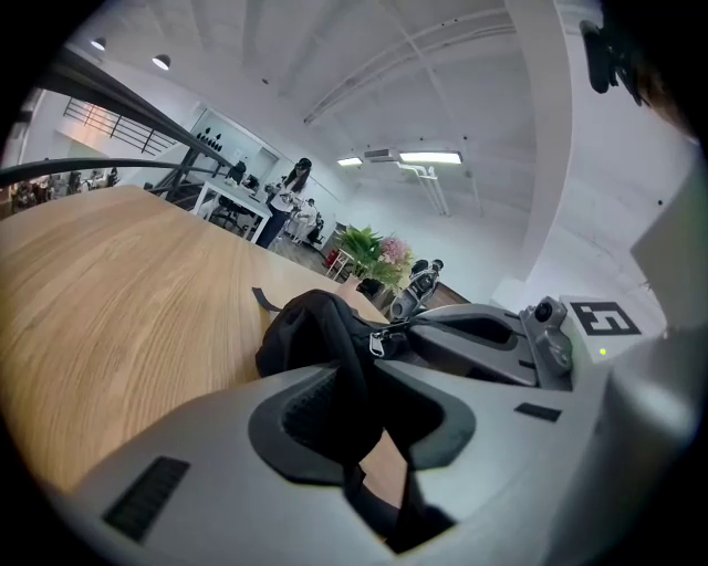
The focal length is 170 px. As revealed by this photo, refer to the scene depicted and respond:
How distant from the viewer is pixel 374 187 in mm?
5065

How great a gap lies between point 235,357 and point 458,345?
0.246 m

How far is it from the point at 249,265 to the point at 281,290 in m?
0.118

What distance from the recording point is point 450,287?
288.1 centimetres

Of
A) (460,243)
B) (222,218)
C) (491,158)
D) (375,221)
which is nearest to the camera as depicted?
(491,158)

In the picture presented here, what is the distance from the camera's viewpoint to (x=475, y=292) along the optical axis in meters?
2.583

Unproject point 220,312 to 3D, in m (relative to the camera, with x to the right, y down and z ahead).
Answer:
(-0.215, 0.051, 0.223)

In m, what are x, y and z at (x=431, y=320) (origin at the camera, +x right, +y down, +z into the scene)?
(0.065, 0.033, 0.132)

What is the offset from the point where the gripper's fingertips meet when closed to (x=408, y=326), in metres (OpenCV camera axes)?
(0.036, -0.016, 0.021)

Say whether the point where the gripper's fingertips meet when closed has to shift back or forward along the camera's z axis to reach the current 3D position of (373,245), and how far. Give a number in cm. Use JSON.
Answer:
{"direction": "forward", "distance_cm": 33.7}

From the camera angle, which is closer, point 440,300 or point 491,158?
point 491,158

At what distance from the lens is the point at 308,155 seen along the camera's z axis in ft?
14.655

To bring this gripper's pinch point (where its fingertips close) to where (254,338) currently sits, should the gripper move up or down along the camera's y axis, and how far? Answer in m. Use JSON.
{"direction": "down", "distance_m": 0.036}

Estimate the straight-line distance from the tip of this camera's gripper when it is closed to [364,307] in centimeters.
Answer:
69.7

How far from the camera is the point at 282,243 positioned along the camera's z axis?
13.555ft

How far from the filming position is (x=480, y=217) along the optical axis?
2783 millimetres

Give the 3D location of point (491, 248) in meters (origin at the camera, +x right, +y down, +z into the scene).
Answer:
(2.510, -0.600, 2.552)

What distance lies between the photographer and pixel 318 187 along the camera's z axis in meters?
5.079

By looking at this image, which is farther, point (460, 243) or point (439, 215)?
point (439, 215)

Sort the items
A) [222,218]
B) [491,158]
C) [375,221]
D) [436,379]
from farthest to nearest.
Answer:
[375,221] → [222,218] → [491,158] → [436,379]

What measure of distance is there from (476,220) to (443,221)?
0.705 metres

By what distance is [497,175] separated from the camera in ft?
6.497

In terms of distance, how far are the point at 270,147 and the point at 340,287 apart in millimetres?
5924

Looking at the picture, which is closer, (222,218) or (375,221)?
(222,218)

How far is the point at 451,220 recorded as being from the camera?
3.186 meters

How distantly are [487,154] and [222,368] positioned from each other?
11.247 feet

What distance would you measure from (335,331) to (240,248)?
529 mm
